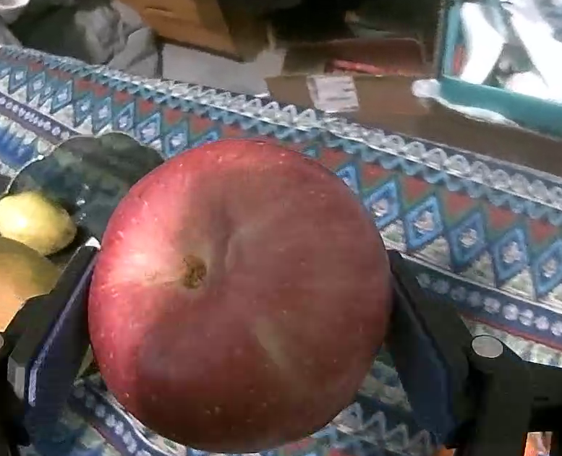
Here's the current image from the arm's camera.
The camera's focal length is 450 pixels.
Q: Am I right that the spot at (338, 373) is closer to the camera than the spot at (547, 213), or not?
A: Yes.
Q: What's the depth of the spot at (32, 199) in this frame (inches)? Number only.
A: 14.4
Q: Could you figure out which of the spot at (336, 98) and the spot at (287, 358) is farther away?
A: spot at (336, 98)
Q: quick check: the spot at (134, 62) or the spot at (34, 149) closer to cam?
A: spot at (34, 149)
